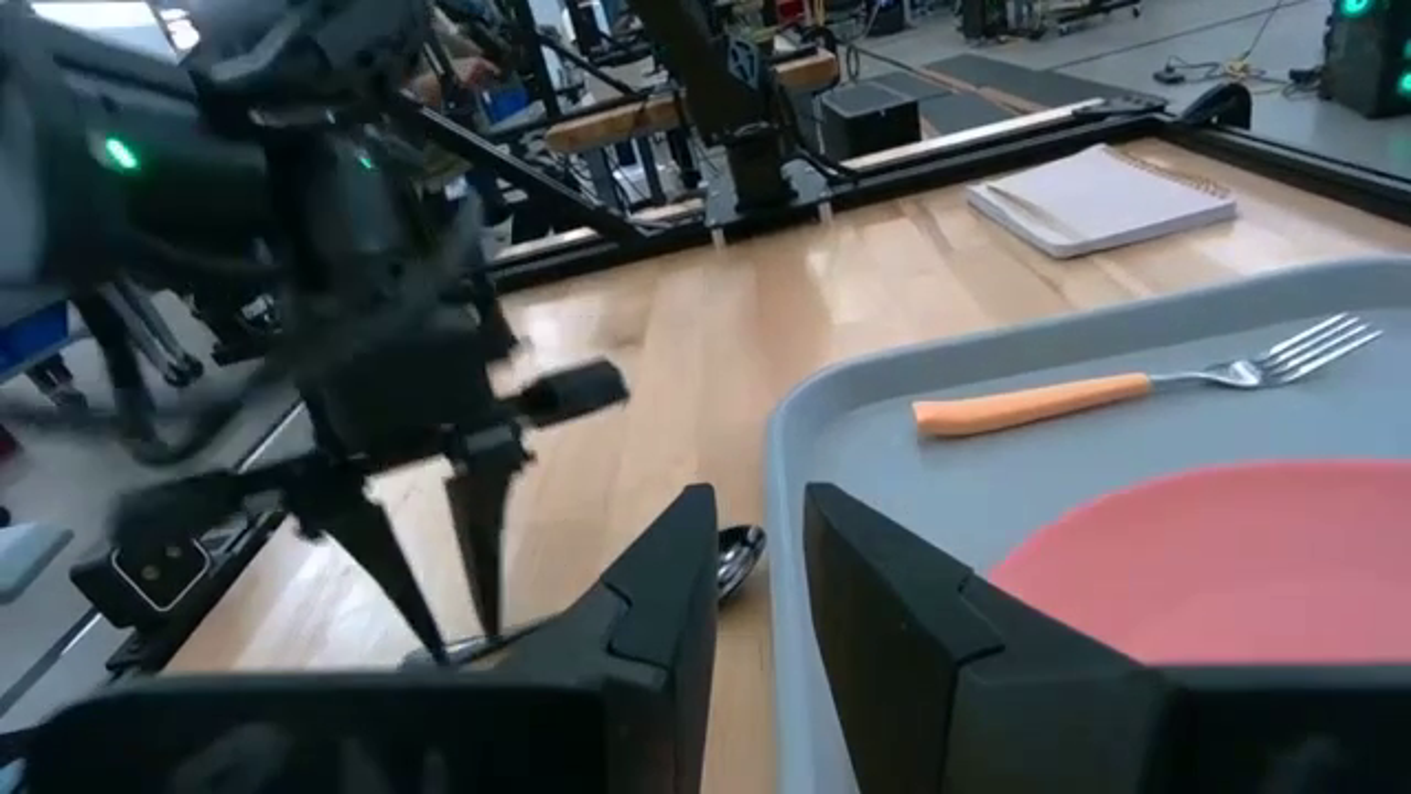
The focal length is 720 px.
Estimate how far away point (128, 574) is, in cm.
37.1
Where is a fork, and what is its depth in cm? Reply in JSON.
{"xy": [949, 417], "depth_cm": 34.4}
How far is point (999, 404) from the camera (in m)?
0.34
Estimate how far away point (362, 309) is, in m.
0.24
